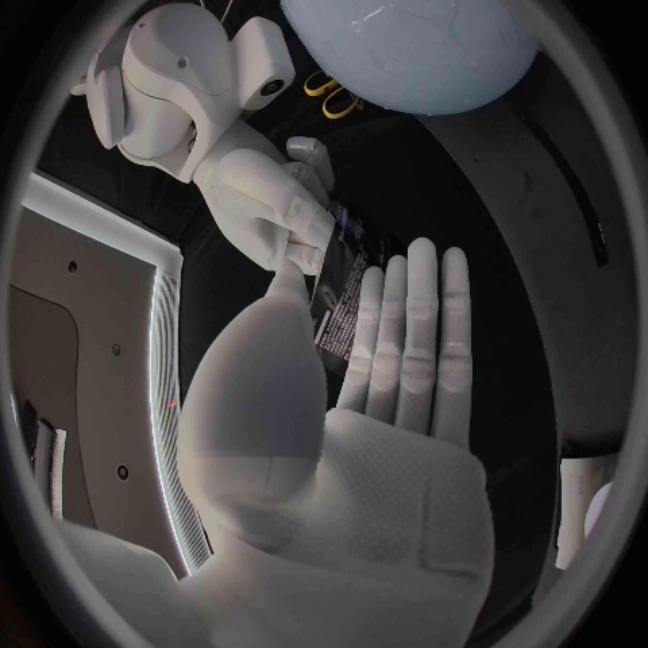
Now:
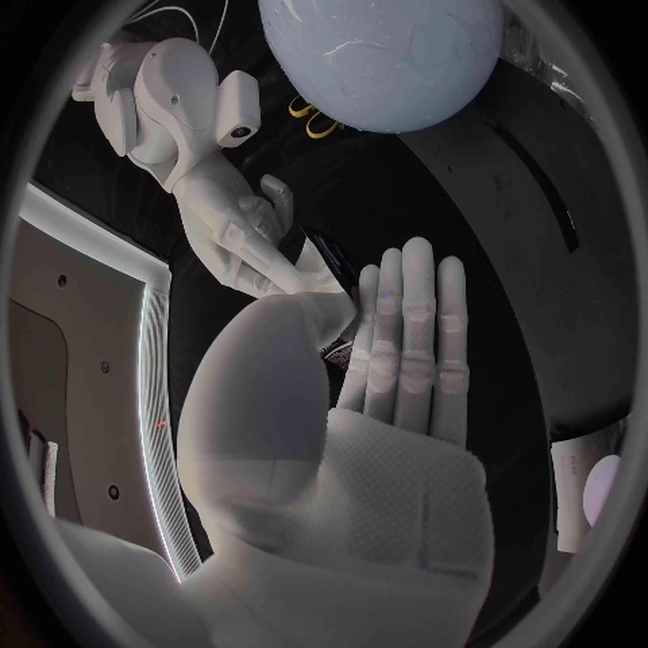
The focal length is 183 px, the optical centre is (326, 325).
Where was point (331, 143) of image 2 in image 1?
[346, 126]
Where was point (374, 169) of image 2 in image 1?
[392, 154]
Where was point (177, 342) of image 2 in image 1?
[188, 324]
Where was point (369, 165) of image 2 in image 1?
[386, 149]
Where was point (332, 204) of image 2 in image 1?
[348, 189]
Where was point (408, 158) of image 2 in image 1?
[427, 144]
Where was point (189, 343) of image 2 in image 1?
[200, 326]
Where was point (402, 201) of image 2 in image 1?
[421, 189]
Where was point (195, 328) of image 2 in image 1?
[206, 311]
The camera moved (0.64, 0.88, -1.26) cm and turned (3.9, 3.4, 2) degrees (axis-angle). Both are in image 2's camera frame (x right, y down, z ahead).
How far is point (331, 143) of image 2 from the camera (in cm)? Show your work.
Match in image 1: (346, 126)
Lens distortion: too large to triangulate
Depth by eye: about 71.5 cm
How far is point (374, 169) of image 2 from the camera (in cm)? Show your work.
Match in image 1: (392, 154)
Lens distortion: too large to triangulate
Depth by eye: about 61.6 cm
